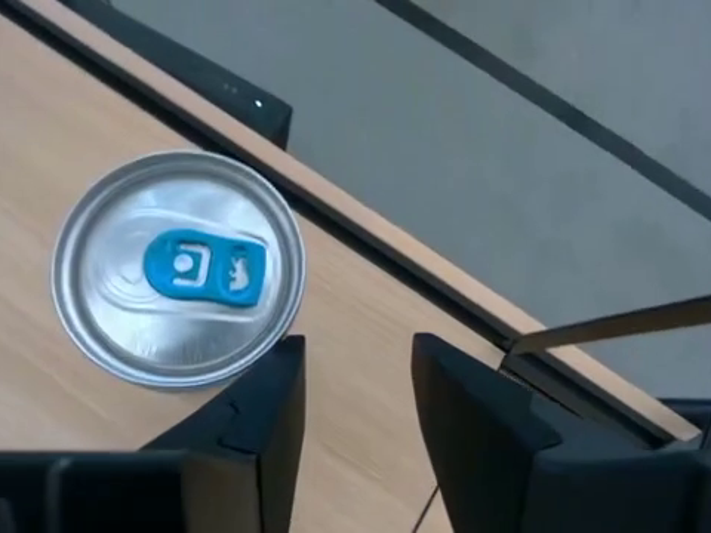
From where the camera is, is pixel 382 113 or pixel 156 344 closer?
pixel 156 344

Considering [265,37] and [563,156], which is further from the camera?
[563,156]

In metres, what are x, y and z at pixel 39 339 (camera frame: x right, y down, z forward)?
(-0.145, 0.034, 0.209)

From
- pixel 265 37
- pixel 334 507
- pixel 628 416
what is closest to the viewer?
pixel 334 507

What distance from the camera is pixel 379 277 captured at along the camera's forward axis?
25.3cm

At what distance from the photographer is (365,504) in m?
0.222

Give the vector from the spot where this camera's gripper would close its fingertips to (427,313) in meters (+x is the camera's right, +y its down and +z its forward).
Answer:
(0.035, 0.005, 0.144)

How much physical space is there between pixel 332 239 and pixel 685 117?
171.2 centimetres

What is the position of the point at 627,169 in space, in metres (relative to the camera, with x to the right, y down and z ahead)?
(0.783, -0.281, 1.449)

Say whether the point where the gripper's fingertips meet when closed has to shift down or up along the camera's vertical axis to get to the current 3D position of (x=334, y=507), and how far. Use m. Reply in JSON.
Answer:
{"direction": "down", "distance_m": 0.091}

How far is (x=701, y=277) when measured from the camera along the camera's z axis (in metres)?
1.408

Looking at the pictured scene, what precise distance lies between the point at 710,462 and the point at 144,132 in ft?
0.863

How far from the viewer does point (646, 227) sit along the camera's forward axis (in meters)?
1.410

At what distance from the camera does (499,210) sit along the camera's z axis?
131.6cm

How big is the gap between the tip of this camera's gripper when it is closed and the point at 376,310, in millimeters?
139

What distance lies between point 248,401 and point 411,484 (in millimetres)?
184

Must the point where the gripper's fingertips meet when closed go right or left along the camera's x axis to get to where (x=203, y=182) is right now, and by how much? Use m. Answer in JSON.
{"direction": "left", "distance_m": 0.036}

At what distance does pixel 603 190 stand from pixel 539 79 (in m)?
0.378

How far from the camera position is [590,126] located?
1.462m

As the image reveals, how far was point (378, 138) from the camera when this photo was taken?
1.291m

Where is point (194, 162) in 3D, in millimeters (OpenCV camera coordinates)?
(-36, -23, 105)

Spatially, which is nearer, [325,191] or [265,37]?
[325,191]

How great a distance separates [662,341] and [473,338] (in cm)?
131.0

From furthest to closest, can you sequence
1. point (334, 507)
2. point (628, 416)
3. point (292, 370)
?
point (628, 416) → point (334, 507) → point (292, 370)

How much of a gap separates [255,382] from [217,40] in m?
1.386

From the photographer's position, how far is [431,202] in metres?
1.276

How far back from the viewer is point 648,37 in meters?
1.604
